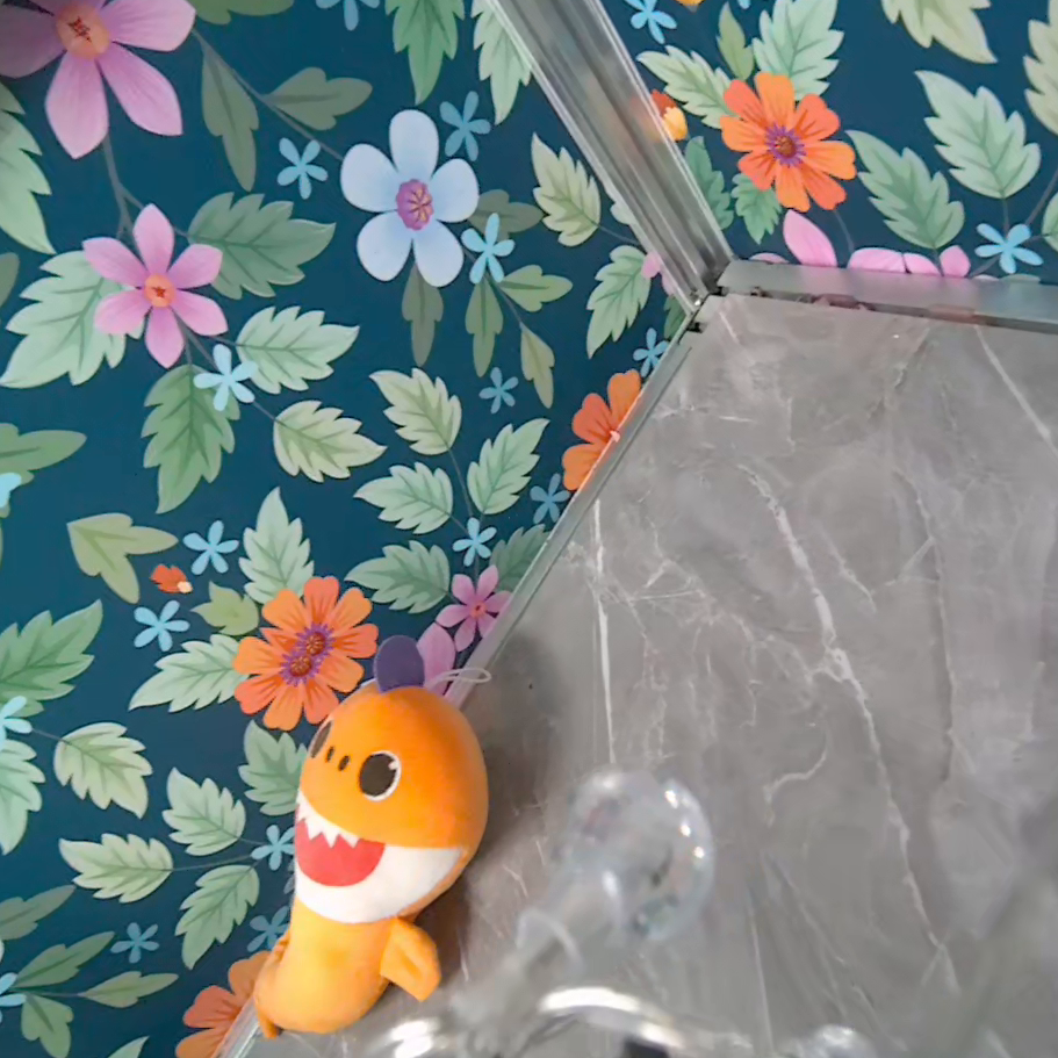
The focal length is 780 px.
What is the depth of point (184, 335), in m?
0.420
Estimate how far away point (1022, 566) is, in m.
0.344
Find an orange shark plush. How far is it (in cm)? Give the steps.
Location: (388, 833)
Edges: (295, 827), (464, 864)
Size in the image = sqrt((464 - 295)^2 + (864 - 827)^2) = 173 px
Actual size: about 9.1 cm
Distance from the camera = focal length * actual size / size in the image = 780 * 9.1 / 173 = 41.0 cm
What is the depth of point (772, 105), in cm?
42.5
